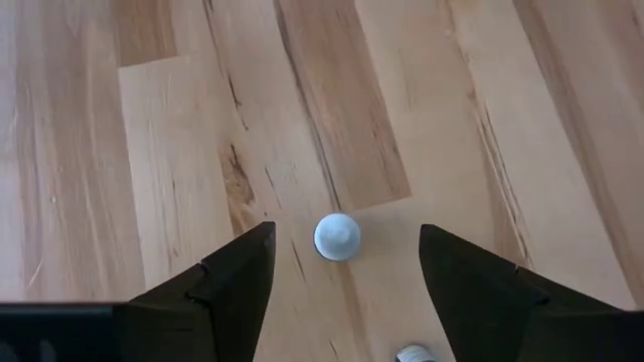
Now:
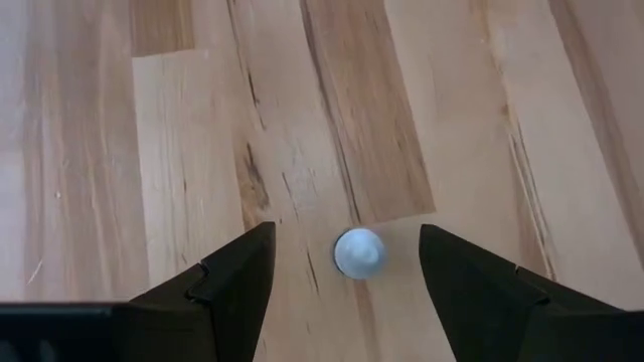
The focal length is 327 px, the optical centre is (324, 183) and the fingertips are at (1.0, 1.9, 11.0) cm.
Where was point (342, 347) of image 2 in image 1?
[329, 328]
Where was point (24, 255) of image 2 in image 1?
[23, 258]
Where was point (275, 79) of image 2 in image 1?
[254, 81]
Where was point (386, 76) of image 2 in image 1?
[359, 70]
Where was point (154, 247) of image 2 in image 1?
[147, 245]
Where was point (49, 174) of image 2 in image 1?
[44, 180]
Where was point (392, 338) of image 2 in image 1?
[376, 316]
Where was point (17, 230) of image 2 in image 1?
[16, 234]
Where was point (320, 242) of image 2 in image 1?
[304, 231]
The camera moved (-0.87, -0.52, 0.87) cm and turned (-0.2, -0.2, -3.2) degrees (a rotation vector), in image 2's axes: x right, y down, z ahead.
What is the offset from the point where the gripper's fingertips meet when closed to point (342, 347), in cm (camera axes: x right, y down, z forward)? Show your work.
Same point in image 1: (329, 328)
Lens distortion: small
Corrected for the turn = (329, 328) rotated by (0.2, 0.2, 3.2) degrees = (322, 327)
Parallax in x = 322 − 342 = -20 px
Pixels from centre = 322 − 324 = -2 px
Depth = (focal length × move right − pixels from centre × move ahead) ÷ parallax = (327 × (-0.87) − (-2) × 0.87) ÷ (-20) = (-284.49 − (-1.74)) ÷ (-20) = -282.75 ÷ (-20) = 14.1 cm
Right of the camera = (x − centre x) × depth ÷ focal length = (342 − 324) × 14.1 ÷ 327 = 0.8 cm
Down from the camera = (y − centre y) × depth ÷ focal length = (347 − 183) × 14.1 ÷ 327 = 7.1 cm
From the fingertips = (right, down, depth) − fingertips = (0.8, 7.1, 14.1) − (1.0, 1.9, 11.0) = (-0.2, 5.2, 3.1) cm
If I closed now, would that point be between the fingertips? no
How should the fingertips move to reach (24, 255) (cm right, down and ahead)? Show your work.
Same point in image 1: (23, 258)
Lens distortion: small, but the parallax is too slight for a reliable depth
Estimated depth ≈ 14.3 cm
Right of the camera ≈ -13.3 cm
Down from the camera ≈ 3.2 cm
From the fingertips = (right, down, depth) − fingertips = (-13.3, 3.2, 14.3) − (1.0, 1.9, 11.0) = (-14.3, 1.3, 3.3) cm
If I closed now, would that point be between the fingertips? no
